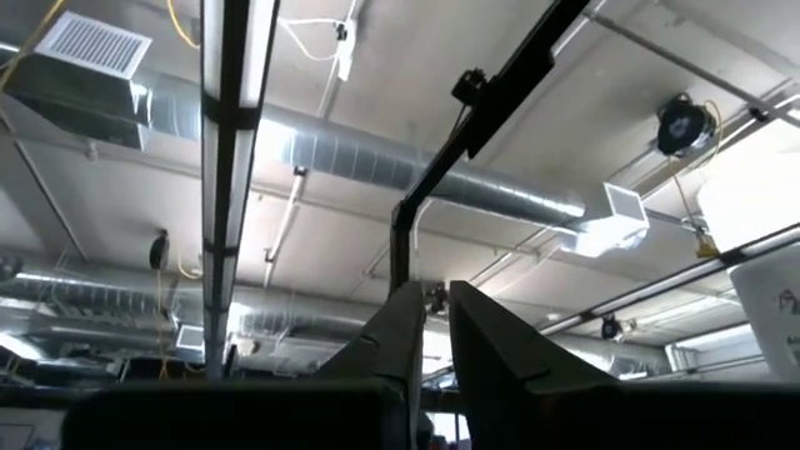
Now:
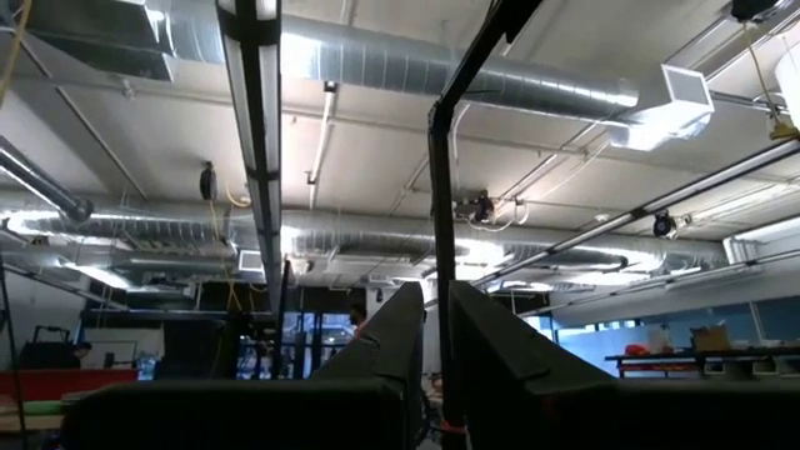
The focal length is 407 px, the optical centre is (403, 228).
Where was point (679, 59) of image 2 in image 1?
[618, 179]
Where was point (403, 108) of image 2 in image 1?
[368, 198]
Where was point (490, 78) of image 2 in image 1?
[453, 179]
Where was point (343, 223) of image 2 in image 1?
[296, 304]
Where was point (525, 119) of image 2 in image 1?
[483, 218]
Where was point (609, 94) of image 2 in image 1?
[559, 203]
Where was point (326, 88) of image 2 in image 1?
[296, 172]
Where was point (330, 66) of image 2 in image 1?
[302, 153]
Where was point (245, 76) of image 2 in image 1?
[218, 154]
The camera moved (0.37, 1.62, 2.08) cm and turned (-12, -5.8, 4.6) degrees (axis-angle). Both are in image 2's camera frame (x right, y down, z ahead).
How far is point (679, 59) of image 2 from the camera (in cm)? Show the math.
Match in image 1: (618, 179)
Lens distortion: small
Without the rotation = (618, 179) rotated by (12, 5.8, -4.6) degrees = (679, 61)
Shift in y = 61 - 59 = 2 px, too small to triangulate
Estimated depth ~ 267.4 cm
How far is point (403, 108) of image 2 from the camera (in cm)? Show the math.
Match in image 1: (368, 198)
Lens distortion: small
Without the rotation = (368, 198) rotated by (12, 5.8, -4.6) degrees = (403, 111)
Shift in y = 111 - 108 = 3 px, too small to triangulate
Estimated depth ~ 316.6 cm
